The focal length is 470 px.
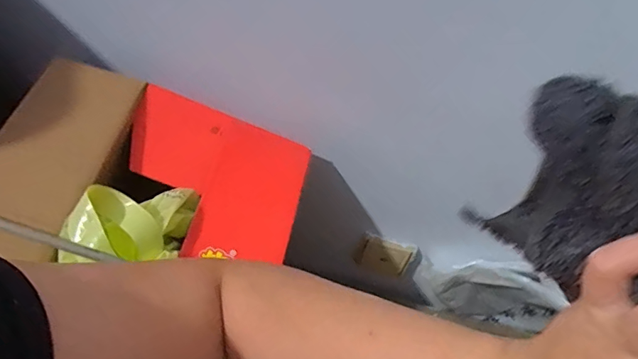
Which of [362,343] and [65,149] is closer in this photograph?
[362,343]

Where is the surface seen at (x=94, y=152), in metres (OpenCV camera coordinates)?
(-0.261, -0.032, 0.541)

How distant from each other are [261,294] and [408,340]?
98 millimetres

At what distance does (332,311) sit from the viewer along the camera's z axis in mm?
286

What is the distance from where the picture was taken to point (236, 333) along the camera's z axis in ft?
0.949

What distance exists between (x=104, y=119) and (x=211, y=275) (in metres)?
0.306

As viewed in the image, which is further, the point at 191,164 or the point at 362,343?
the point at 191,164

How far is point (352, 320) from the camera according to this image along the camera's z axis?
277mm

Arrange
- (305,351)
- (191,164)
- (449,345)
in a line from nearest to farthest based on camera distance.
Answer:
1. (449,345)
2. (305,351)
3. (191,164)

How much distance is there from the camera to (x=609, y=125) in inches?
7.37

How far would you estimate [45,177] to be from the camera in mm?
537

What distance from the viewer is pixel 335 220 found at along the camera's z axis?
0.766 m

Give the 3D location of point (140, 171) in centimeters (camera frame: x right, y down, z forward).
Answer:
(-20.6, -0.9, 53.6)

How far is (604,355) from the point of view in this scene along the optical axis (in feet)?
0.599

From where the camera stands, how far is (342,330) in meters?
0.275

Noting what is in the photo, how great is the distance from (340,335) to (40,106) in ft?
1.389

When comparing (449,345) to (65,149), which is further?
(65,149)

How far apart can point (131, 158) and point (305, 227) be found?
319 millimetres

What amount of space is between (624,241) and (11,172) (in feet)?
1.888

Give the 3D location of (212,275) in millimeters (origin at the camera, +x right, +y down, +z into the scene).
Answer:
(-72, 65, 312)

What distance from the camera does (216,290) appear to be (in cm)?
30.5

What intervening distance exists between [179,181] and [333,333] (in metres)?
0.349

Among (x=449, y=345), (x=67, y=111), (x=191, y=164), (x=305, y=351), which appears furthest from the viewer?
(x=191, y=164)
